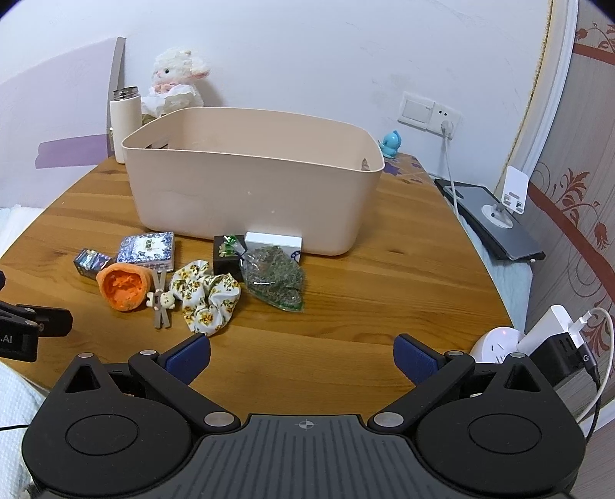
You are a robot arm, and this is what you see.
Give me the depth of the dark brown box at 227,256. (Unit: cm) No need to be exact. Answer in a sentence.
Its depth is about 26 cm.

Pick the nearer of the dark small carton at 87,262 and the phone stand at 507,200. Answer in a sentence.
The dark small carton is in front.

Please compare the blue figurine at 391,144 and the white thermos at 124,123 and say which is nearer to the camera. Tell me briefly.
the white thermos

Compute the depth of the orange plush pouch at 123,286 in camera coordinates. (Unit: cm) No need to be exact. Answer in a sentence.
It's about 23 cm away.

